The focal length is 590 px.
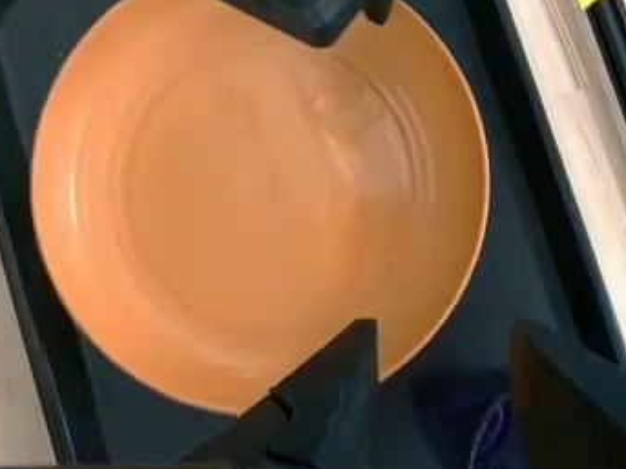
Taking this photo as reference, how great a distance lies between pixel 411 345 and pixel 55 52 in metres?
0.296

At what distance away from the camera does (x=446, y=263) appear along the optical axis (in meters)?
0.358

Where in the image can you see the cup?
[500, 457]

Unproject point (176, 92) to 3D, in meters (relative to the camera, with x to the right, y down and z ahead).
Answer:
(-0.083, -0.089, 0.384)

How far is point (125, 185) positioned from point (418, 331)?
0.201 m

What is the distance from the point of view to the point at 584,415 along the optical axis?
7.0 centimetres

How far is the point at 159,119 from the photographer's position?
385 mm

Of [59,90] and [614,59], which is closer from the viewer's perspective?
[59,90]

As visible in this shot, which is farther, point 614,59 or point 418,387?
point 614,59

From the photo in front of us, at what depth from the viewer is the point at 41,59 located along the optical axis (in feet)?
1.331

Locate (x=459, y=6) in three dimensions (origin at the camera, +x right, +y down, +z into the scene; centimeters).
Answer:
(10.9, -16.9, 42.8)

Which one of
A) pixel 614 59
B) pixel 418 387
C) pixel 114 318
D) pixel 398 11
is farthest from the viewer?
pixel 614 59

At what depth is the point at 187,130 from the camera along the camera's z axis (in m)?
0.387

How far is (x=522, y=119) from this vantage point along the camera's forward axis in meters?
0.406

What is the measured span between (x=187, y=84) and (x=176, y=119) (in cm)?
2.3

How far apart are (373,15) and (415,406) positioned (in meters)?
0.246

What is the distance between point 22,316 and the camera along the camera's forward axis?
367 millimetres

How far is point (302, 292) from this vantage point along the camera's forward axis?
0.384 meters
